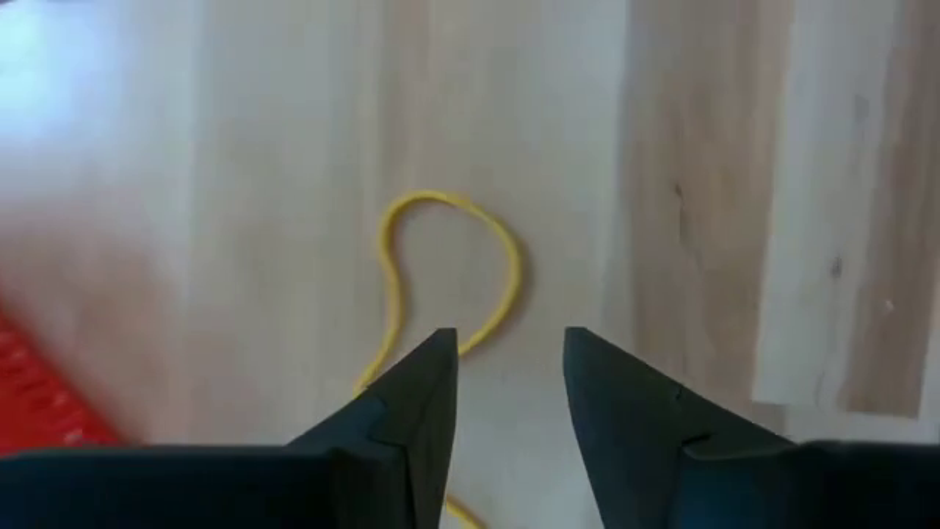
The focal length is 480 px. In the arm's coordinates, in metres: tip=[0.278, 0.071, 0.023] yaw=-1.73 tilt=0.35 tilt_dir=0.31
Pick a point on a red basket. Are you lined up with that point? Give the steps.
Red basket: at (50, 419)
Where the gripper would land: (526, 328)
Gap right in the picture ≈ -0.149 m
Gap up in the picture ≈ -0.029 m
Picture right, in the arm's axes = (cos(yaw), sin(yaw)) = (cos(-1.73), sin(-1.73)) = (-0.159, -0.987)
Picture up, in the arm's axes = (-sin(yaw), cos(yaw)) = (0.987, -0.159)
Move = gap right · picture right + gap up · picture up = -0.149 · (-0.159, -0.987) + (-0.029) · (0.987, -0.159) = (-0.005, 0.152) m
Target = tip + move = (0.278, 0.071) + (-0.005, 0.152) = (0.273, 0.223) m
Length of the move = √((-0.005)² + 0.152²) = 0.152 m
Lined up (within 0.02 m)? 0.152 ≥ 0.02, so no
